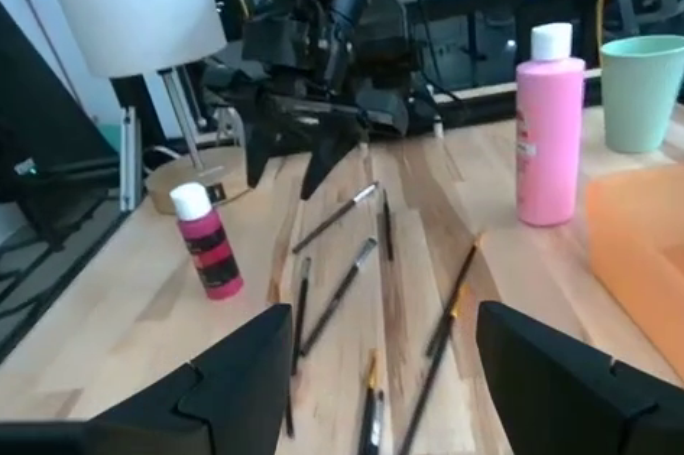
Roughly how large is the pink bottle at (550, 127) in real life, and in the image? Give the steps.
Physical span ≈ 16.4 cm
Edge pixels: (550, 23), (550, 224)
Span in the image = 224 - 23 = 201 px
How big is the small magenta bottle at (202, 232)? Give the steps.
Physical span ≈ 10.3 cm
Edge pixels: (184, 185), (229, 297)
Span in the image = √((229 - 184)² + (297 - 185)²) = 121 px
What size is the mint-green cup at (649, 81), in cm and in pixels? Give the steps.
Physical span ≈ 12.3 cm
Edge pixels: (648, 37), (651, 151)
Span in the image = √((651 - 648)² + (151 - 37)²) = 114 px
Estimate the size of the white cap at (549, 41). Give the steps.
Physical span ≈ 2.9 cm
Edge pixels: (531, 41), (571, 41)
Span in the image = 571 - 531 = 40 px
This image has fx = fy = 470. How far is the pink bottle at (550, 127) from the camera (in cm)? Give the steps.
Distance from the camera = focal length · physical span / span in the image = 470 · 16.4 / 201 = 38.3 cm
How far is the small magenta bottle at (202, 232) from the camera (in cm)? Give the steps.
Distance from the camera = focal length · physical span / span in the image = 470 · 10.3 / 121 = 40.0 cm
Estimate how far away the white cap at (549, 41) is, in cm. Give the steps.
Distance from the camera = focal length · physical span / span in the image = 470 · 2.9 / 40 = 34.1 cm
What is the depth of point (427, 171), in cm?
56.0
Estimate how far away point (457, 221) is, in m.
0.450
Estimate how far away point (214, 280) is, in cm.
39.6
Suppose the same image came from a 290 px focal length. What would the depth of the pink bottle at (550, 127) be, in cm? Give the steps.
Distance from the camera = focal length · physical span / span in the image = 290 · 16.4 / 201 = 23.7 cm
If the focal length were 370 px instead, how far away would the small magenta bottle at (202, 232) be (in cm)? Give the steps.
Distance from the camera = focal length · physical span / span in the image = 370 · 10.3 / 121 = 31.5 cm
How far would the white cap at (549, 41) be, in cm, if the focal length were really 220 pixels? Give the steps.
Distance from the camera = focal length · physical span / span in the image = 220 · 2.9 / 40 = 15.9 cm
